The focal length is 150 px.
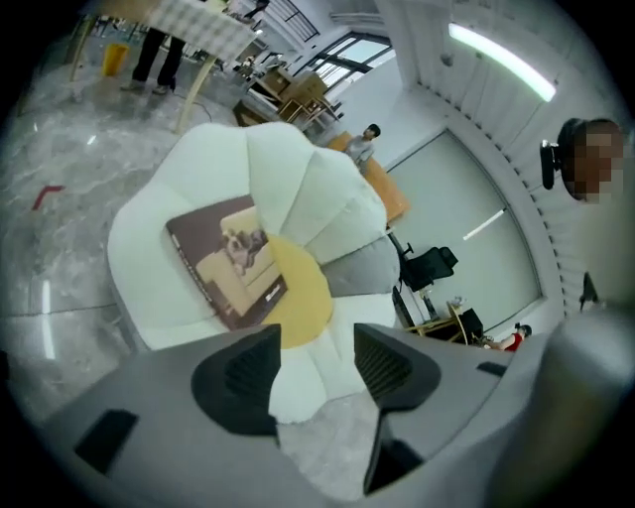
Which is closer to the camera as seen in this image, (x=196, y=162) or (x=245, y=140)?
(x=196, y=162)

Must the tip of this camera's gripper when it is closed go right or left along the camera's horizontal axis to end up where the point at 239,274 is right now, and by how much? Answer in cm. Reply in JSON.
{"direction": "left", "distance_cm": 12.1}

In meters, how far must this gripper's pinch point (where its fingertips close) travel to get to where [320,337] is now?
0.263

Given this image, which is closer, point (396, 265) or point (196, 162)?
point (196, 162)

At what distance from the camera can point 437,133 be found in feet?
4.795

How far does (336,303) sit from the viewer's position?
443 millimetres

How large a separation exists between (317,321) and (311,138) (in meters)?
2.908

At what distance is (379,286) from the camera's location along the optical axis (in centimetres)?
47.2

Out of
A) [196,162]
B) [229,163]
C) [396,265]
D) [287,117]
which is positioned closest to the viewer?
[196,162]

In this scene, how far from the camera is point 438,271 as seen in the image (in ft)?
4.772

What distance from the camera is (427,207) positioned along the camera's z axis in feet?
5.643

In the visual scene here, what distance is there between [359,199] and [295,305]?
0.361m

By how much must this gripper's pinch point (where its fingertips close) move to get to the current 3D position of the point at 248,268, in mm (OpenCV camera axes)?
(-114, -27, 110)

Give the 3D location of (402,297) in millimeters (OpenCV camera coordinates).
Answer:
(1172, 632, 1841)

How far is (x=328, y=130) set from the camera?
2110mm

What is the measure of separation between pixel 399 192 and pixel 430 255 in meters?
0.886

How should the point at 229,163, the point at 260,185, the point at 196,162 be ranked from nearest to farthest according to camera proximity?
the point at 196,162
the point at 229,163
the point at 260,185

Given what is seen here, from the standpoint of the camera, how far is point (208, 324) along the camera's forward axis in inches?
6.64

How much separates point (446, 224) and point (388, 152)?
1.287 metres

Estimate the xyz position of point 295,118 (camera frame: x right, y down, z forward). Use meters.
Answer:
(-0.328, -2.021, 1.818)

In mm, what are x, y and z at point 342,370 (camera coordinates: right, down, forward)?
(59, 270, 282)

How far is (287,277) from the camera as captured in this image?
13.25 inches

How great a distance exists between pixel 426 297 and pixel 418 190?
1.478 metres

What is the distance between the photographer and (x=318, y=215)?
431mm

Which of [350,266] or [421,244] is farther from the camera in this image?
[421,244]

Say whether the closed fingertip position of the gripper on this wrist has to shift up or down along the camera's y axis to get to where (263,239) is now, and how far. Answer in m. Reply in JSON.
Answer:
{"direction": "up", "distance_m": 0.074}

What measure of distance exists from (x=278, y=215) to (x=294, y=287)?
187mm
